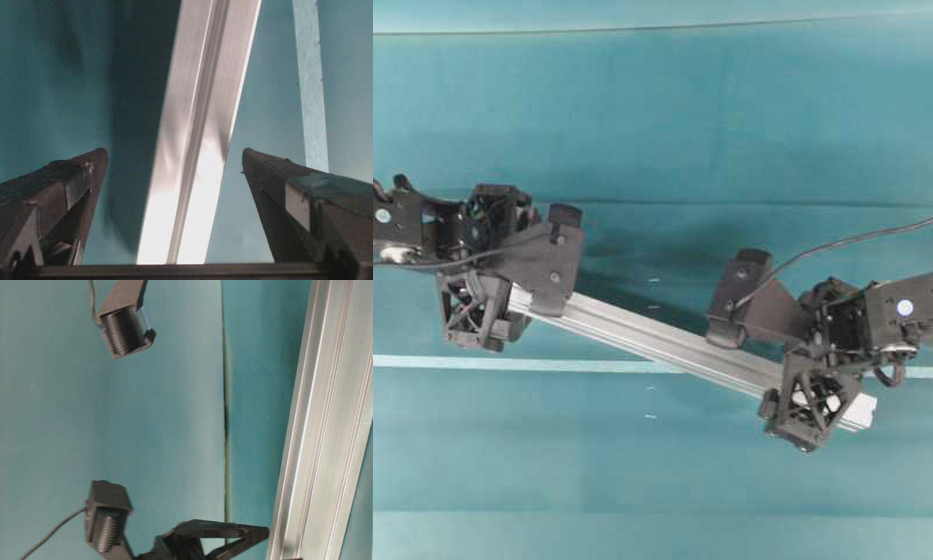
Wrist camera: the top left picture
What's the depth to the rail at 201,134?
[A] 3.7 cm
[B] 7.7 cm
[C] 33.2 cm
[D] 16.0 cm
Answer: D
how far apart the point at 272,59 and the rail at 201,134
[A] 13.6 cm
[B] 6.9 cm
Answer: B
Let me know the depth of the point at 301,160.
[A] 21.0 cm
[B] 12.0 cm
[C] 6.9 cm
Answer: A
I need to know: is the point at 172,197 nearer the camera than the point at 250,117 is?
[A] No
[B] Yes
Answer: B
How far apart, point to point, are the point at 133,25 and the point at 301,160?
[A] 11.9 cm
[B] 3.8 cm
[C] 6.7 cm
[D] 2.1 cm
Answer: A
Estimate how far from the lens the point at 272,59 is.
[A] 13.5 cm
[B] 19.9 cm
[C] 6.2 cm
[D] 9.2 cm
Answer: B
